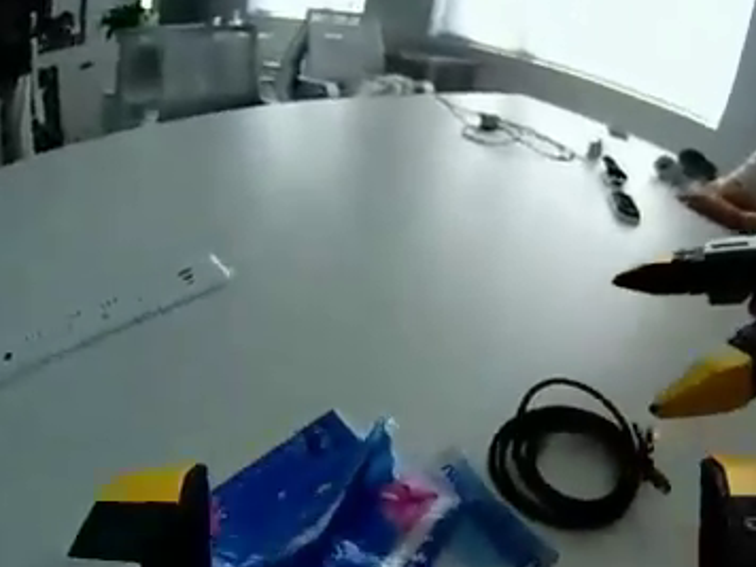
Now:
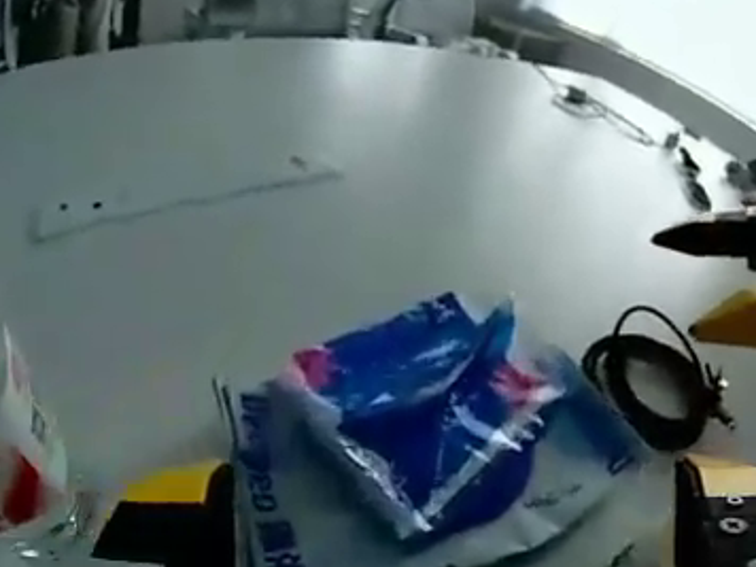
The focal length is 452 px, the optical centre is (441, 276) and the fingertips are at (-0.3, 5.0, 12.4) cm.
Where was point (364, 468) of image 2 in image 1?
out of view
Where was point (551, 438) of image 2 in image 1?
[451, 551]
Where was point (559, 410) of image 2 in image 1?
[459, 520]
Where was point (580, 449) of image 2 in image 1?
[484, 557]
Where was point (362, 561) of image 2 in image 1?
out of view
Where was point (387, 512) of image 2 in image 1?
out of view
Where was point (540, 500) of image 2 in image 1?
out of view
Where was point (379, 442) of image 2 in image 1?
out of view
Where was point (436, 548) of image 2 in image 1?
out of view
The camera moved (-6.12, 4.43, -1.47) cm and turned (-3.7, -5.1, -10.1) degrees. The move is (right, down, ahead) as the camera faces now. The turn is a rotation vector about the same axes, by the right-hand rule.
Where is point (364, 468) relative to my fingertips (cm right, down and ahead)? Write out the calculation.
Same point in image 1: out of view, so can't triangulate
Depth ≈ 16.0 cm
Right of the camera ≈ -2.9 cm
Down from the camera ≈ 7.3 cm
From the fingertips = (right, down, depth) - fingertips = (-2.9, 7.3, 16.0) - (-0.3, 5.0, 12.4) = (-2.6, 2.3, 3.6) cm
If I closed now, would that point be between the fingertips? no
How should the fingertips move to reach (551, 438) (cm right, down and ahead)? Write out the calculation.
Same point in image 1: (451, 551)
Lens distortion: too large to triangulate
Depth ≈ 23.7 cm
Right of the camera ≈ 6.2 cm
Down from the camera ≈ 9.1 cm
From the fingertips = (right, down, depth) - fingertips = (6.2, 9.1, 23.7) - (-0.3, 5.0, 12.4) = (6.5, 4.1, 11.3) cm
If I closed now, would that point be between the fingertips? no
